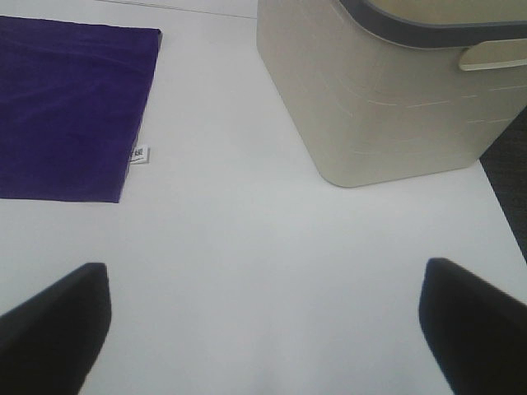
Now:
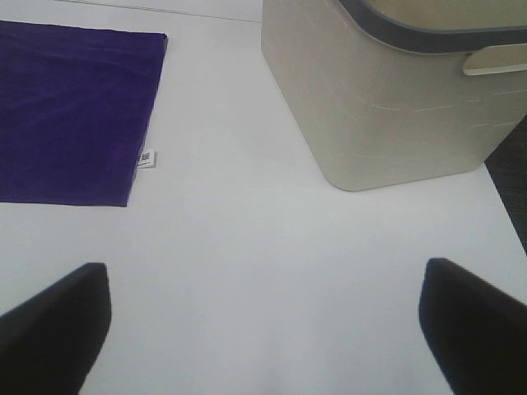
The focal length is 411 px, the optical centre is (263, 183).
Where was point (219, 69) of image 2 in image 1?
[214, 65]
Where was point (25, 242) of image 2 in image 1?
[16, 238]
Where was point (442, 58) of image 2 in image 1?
[438, 52]
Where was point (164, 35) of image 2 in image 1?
[158, 31]
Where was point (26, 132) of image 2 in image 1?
[17, 128]
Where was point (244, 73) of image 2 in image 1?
[239, 69]
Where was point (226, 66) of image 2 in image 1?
[220, 62]
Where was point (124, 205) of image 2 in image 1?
[117, 201]
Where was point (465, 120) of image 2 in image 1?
[461, 116]
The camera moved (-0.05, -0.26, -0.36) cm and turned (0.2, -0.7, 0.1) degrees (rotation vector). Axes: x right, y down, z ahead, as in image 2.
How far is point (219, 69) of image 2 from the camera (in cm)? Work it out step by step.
In image 1: (214, 65)
Lens distortion: small
Corrected for the turn = (214, 65) rotated by (-0.2, 0.7, -0.1) degrees = (219, 67)
Parallax in y = 67 − 69 = -2 px, too small to triangulate
Estimated depth ≈ 57.4 cm
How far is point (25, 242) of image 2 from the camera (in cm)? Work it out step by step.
In image 1: (16, 238)
Lens distortion: small
Corrected for the turn = (16, 238) rotated by (-0.2, 0.7, -0.1) degrees = (23, 239)
Parallax in y = 239 − 242 = -3 px, too small to triangulate
Estimated depth ≈ 39.0 cm
